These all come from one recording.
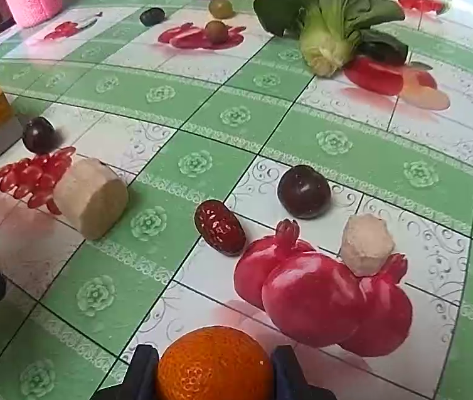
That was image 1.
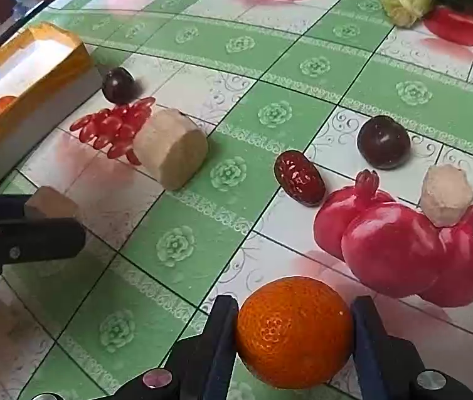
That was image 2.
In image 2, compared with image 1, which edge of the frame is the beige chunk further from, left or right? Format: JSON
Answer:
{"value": "left"}
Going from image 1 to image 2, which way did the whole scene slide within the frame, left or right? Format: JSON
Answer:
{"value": "right"}
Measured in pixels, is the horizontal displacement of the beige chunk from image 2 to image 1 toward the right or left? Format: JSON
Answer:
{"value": "left"}
